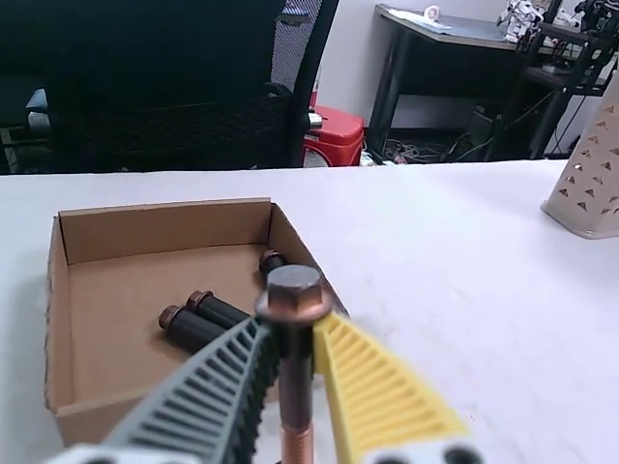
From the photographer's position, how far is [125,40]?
58.8 cm

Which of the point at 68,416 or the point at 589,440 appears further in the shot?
the point at 589,440

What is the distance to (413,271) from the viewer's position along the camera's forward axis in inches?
14.00

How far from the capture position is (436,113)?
79.77 inches

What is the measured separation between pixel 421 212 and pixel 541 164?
26.2cm

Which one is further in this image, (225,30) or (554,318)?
(225,30)

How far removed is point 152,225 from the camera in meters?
0.32

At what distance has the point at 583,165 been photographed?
44.2 cm

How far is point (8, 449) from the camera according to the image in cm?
19.9

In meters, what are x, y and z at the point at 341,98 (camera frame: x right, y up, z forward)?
(0.136, 0.593, 1.911)

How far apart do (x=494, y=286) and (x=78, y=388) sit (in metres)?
0.30

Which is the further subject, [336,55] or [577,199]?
[336,55]

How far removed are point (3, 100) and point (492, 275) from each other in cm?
82.9

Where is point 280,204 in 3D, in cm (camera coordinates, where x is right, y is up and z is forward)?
(-2.8, 2.7, 40.3)

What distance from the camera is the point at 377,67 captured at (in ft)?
6.17

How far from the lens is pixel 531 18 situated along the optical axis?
1.48m

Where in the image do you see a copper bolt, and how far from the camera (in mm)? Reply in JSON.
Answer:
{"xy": [292, 338], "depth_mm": 118}

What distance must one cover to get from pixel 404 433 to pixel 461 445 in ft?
0.03
